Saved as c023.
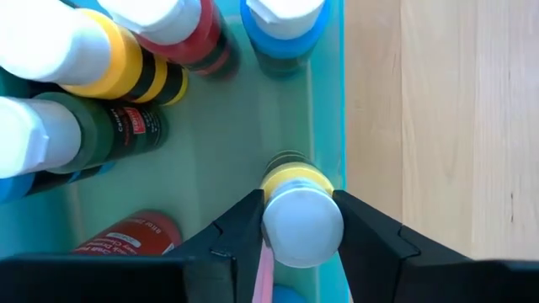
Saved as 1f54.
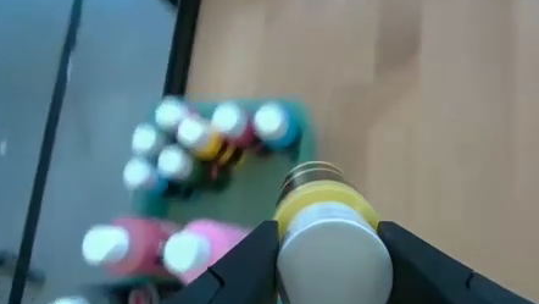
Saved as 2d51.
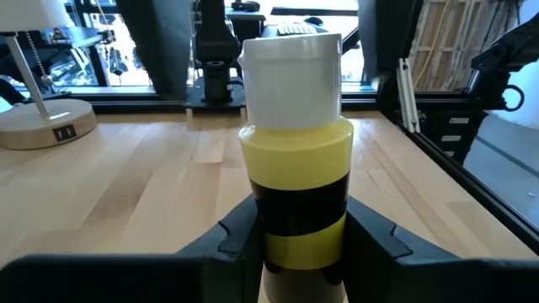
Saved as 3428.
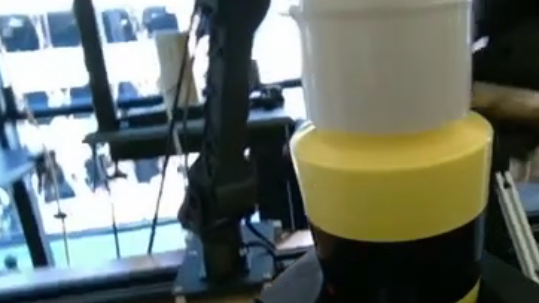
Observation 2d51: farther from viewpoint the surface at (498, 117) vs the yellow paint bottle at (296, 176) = surface at (498, 117)
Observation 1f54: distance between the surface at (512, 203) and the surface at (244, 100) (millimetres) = 310
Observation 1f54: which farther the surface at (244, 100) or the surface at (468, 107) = surface at (244, 100)
